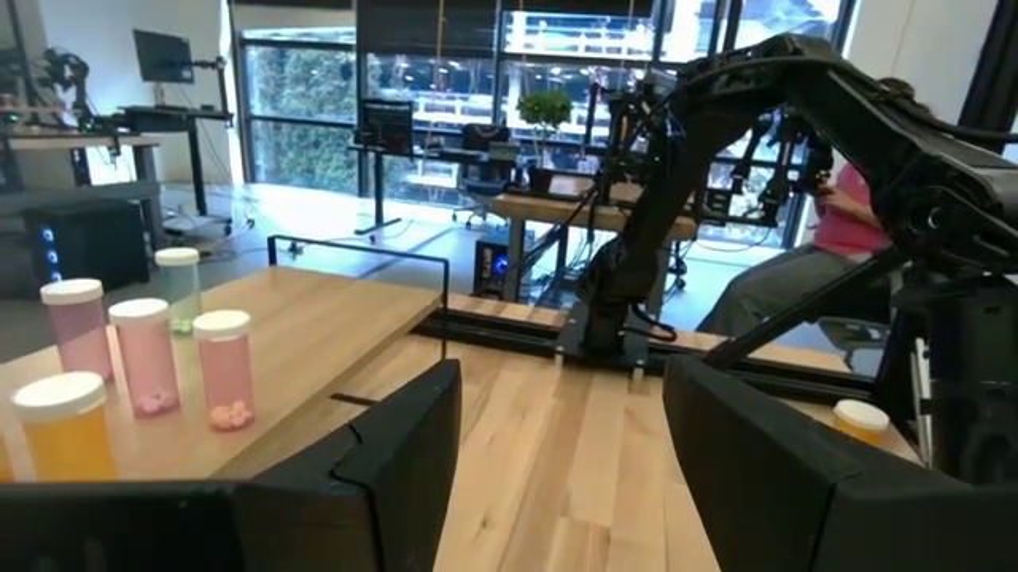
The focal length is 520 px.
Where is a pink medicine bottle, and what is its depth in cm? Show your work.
Location: (220, 326)
Endpoints: (220, 310), (227, 429)
Size in the image = √((227 - 220)² + (429 - 310)²) = 119 px
Physical size ≈ 6.5 cm
Distance = focal length × physical size / size in the image = 520 × 6.5 / 119 = 28.4 cm
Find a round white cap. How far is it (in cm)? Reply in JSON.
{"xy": [66, 293], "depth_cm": 28.9}
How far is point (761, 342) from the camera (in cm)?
65.8
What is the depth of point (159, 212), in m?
3.337
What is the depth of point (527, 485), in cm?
47.5
